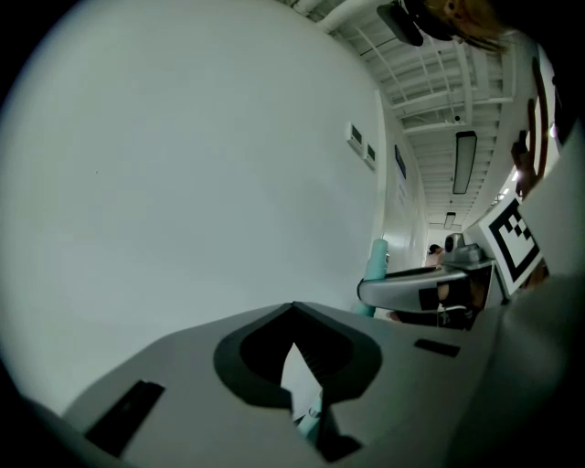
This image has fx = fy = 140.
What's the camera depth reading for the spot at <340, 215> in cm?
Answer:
37.7 centimeters
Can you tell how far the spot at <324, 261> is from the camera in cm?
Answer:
35.3 centimeters
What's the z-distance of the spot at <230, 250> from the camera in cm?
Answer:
21.5 centimeters
